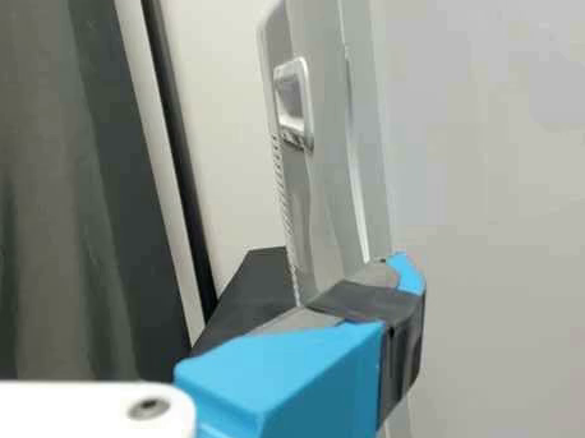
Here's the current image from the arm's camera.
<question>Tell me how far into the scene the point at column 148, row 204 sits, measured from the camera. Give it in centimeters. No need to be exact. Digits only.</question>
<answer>81</answer>
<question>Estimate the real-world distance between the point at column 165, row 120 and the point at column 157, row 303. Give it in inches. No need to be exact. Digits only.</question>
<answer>10</answer>
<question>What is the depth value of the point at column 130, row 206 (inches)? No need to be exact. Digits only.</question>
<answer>32</answer>
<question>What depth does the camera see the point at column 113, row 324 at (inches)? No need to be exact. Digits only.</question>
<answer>33</answer>
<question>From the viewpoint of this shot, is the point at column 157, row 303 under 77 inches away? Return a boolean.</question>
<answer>True</answer>
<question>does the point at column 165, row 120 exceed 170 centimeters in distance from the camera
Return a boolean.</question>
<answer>False</answer>
